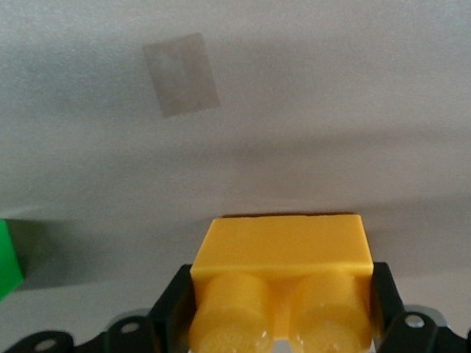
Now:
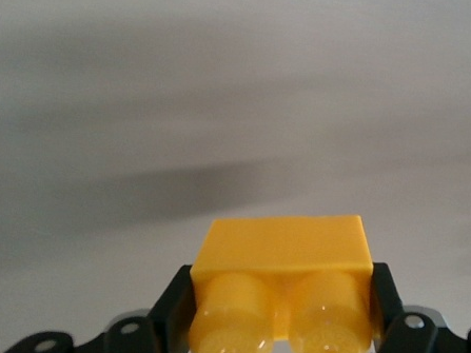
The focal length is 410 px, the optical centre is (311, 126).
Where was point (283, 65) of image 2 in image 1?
out of view
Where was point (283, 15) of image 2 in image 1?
out of view
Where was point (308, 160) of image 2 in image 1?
out of view
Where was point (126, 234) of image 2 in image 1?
out of view
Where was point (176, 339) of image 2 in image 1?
on the gripper
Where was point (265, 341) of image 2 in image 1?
moved
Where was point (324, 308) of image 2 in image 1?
moved
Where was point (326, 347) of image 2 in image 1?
moved
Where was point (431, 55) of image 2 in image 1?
out of view
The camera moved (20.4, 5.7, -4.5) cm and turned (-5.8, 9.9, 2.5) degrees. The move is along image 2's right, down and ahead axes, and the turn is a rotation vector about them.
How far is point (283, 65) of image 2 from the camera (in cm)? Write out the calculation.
Same point in image 1: out of view, so can't triangulate
Estimated depth ~ 27.0 cm
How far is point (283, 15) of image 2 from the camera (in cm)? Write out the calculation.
Same point in image 1: out of view, so can't triangulate
Estimated depth ~ 25.9 cm
